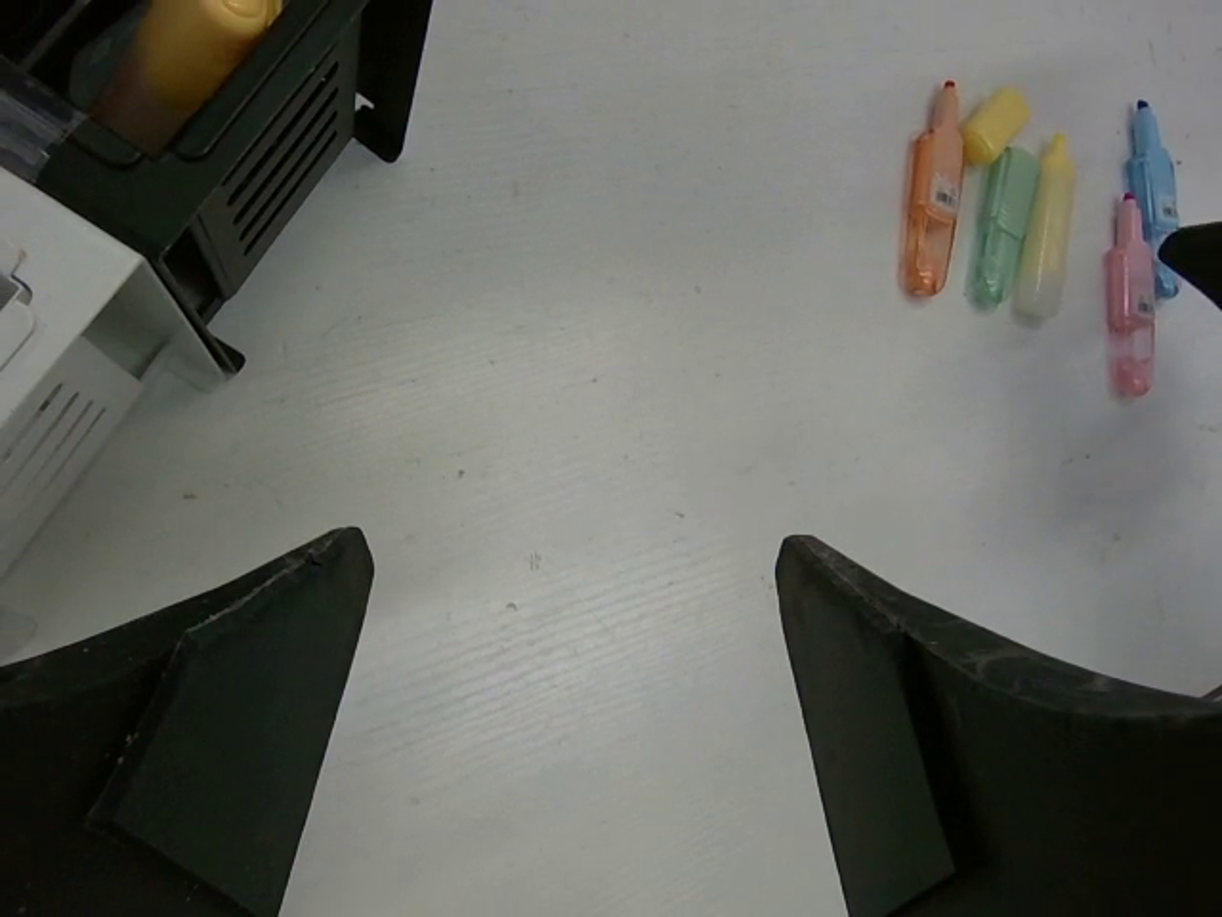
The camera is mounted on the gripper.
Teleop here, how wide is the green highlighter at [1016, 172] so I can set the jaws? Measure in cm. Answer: ~2.6 centimetres
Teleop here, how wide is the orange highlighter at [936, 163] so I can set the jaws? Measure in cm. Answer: ~2.6 centimetres
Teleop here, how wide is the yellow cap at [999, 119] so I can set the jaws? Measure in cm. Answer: ~2.4 centimetres
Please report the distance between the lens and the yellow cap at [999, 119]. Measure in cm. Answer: ~37.8 centimetres
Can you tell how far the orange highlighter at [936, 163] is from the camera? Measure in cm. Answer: ~36.6 centimetres
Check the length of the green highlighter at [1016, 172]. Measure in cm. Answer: ~8.5 centimetres
